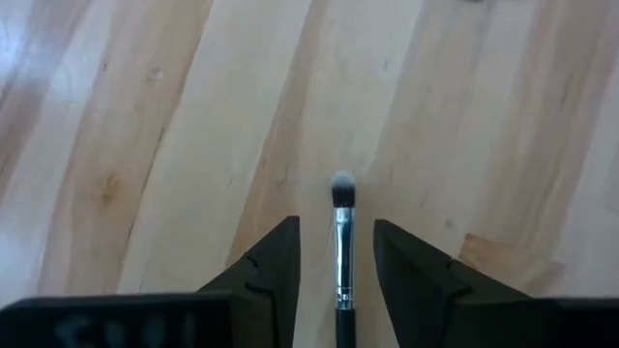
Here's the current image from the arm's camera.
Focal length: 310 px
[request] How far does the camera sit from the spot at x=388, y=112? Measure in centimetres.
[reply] Looks like 13.1 centimeters.
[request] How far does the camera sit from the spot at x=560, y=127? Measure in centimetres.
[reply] Looks like 12.5 centimeters.
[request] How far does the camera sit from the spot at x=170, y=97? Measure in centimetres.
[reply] Looks like 14.0 centimeters.
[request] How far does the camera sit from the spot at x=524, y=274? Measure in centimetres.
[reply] Looks like 12.4 centimeters.
